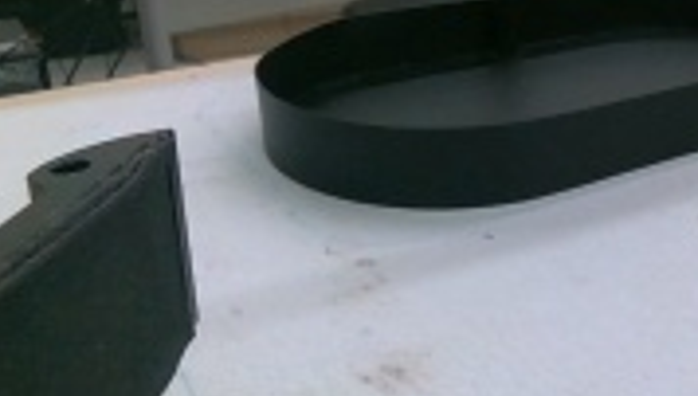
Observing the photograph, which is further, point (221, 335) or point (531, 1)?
point (531, 1)

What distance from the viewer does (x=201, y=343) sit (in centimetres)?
23.5

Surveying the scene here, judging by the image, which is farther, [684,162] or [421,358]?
[684,162]

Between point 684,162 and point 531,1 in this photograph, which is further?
point 531,1

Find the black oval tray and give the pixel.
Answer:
(562, 111)

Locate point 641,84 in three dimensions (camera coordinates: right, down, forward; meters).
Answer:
(0.141, -0.054, 0.392)

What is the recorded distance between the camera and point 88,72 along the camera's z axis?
2.612 metres

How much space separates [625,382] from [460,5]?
0.868 ft

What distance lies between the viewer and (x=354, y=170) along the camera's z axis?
0.296m

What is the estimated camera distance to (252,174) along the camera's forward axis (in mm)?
329

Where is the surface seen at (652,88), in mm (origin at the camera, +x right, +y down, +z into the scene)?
(145, -52, 387)

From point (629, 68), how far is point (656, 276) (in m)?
0.198

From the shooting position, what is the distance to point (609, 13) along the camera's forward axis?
458 mm

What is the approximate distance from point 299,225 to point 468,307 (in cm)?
7.4

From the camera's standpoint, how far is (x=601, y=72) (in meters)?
0.410

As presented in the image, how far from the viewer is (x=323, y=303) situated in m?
0.245

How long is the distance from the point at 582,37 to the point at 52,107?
0.267 metres

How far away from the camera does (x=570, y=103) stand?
0.375m
